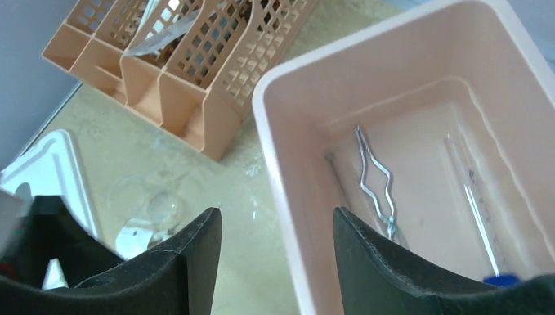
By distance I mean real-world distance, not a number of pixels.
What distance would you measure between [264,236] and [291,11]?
293 millimetres

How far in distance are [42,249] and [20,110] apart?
526mm

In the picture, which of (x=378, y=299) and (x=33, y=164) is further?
(x=33, y=164)

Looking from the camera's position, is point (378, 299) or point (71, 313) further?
point (378, 299)

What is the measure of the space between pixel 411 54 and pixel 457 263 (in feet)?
0.676

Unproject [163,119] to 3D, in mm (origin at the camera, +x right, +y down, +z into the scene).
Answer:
(-153, -51, 479)

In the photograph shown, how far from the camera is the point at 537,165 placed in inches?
10.66

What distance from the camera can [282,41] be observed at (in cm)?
48.5

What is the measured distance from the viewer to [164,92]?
0.461 metres

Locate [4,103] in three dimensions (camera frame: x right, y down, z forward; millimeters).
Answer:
(-474, -93, 620)

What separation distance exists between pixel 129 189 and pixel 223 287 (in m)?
0.212

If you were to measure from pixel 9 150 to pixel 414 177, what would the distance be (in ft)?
2.340

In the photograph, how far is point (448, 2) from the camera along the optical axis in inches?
11.04

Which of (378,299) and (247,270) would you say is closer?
(378,299)

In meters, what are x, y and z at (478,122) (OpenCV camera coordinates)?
(0.201, -0.035, 0.354)

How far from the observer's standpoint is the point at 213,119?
0.436 metres

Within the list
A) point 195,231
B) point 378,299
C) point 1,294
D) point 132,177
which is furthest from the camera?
point 132,177

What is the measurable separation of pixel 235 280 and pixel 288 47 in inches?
12.50

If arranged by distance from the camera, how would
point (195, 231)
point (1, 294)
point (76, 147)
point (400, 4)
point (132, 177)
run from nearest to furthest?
point (1, 294) < point (195, 231) < point (400, 4) < point (132, 177) < point (76, 147)

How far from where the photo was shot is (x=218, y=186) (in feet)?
1.540

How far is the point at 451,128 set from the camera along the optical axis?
0.386 m

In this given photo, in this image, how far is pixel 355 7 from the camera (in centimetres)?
48.8

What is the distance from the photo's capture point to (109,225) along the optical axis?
20.12 inches
